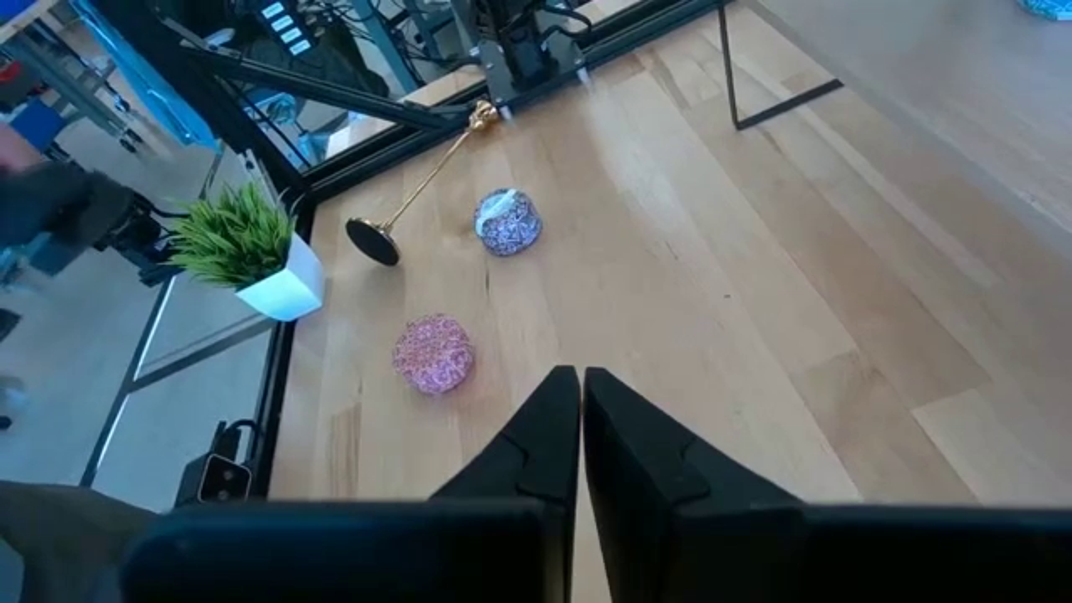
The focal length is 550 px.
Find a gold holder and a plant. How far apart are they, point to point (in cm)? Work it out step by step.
Gold holder: pixel (371, 235), depth ≈ 56.2 cm
Plant: pixel (231, 235), depth ≈ 52.1 cm
Difference in the image plane ≈ 12.2 cm
Depth difference = 56.2 - 52.1 = 4.1 cm
Straight-line distance = √(difference in the image plane² + depth difference²) = √(12.2² + 4.1²) = 12.9 cm
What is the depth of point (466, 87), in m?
0.73
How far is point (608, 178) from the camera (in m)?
0.54
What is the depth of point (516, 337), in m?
0.46
